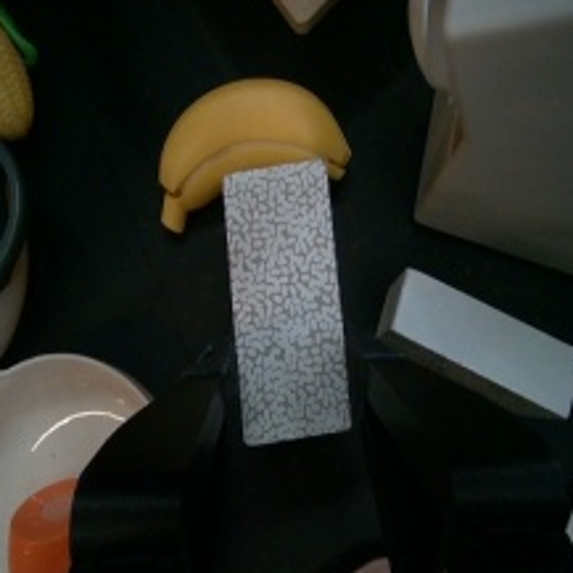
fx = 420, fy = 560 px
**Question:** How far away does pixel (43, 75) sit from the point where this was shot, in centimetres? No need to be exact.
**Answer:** Close to 23 cm.

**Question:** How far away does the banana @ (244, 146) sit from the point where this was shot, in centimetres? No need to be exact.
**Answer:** Close to 19 cm.

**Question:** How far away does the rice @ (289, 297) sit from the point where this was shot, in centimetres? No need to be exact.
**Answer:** Close to 13 cm.

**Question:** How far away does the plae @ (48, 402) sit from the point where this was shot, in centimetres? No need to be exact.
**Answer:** Close to 19 cm.

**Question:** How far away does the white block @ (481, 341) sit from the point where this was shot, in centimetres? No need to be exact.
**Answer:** Close to 17 cm.

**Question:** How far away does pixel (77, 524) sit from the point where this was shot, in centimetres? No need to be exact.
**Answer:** Close to 7 cm.

